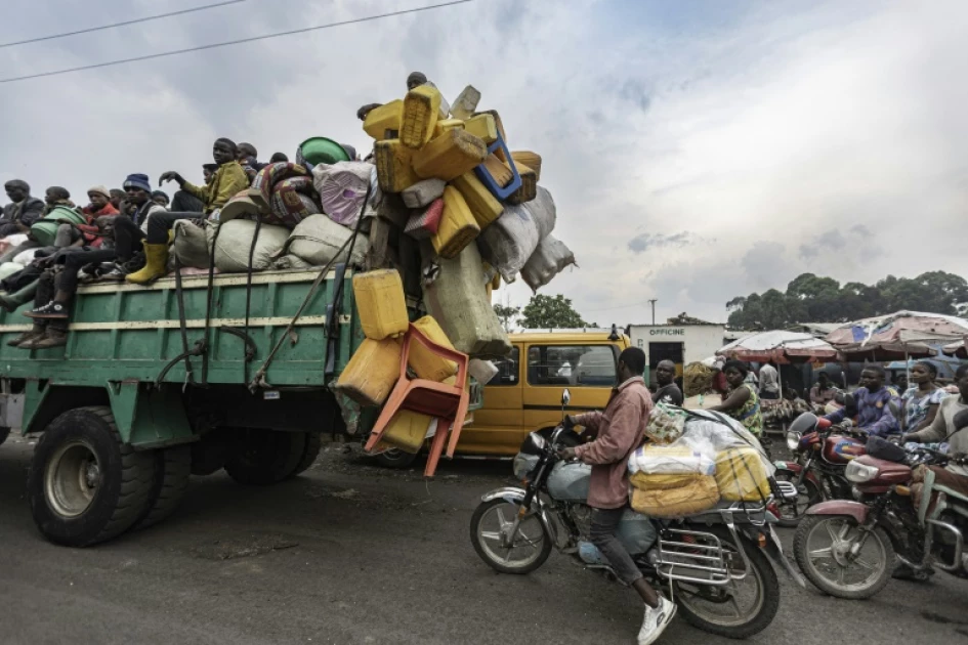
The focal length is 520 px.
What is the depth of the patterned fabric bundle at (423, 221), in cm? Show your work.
Endpoints: (436, 199), (421, 239)
True size ≈ 27.6 cm
Size in pixels = sqrt((436 - 421)^2 + (239 - 199)^2) = 43 px
Distance from the camera = focal length * true size / size in pixels = 520 * 27.6 / 43 = 333.8 cm
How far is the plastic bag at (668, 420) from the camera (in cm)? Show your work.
Endpoints: (670, 403), (658, 444)
True size ≈ 24.7 cm
Size in pixels = sqrt((670 - 658)^2 + (444 - 403)^2) = 43 px
Distance from the camera = focal length * true size / size in pixels = 520 * 24.7 / 43 = 298.7 cm
